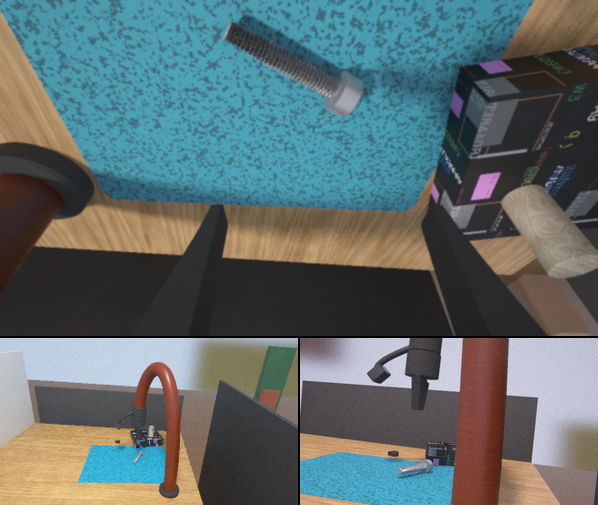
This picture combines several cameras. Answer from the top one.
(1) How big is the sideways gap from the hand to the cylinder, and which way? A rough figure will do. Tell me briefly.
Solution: It's 18 cm to the right.
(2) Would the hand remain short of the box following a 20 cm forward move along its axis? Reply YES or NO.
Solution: NO
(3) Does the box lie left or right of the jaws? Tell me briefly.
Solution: Going by the photo, right.
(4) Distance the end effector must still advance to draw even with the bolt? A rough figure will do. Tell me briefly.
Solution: Roughly 12 cm ahead of the tips.
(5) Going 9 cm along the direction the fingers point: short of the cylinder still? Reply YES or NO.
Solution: NO
